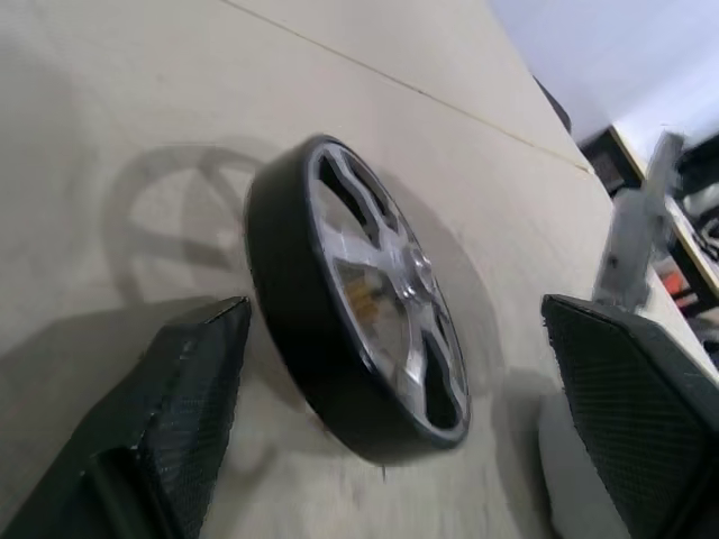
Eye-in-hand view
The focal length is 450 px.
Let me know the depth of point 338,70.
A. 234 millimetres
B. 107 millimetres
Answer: A
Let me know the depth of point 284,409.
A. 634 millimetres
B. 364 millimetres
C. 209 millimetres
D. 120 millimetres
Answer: D
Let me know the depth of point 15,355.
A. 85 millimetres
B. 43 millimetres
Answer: A
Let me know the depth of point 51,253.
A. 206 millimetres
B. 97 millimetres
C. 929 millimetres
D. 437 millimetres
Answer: B
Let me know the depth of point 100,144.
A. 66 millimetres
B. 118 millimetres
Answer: B
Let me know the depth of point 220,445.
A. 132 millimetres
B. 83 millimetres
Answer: B
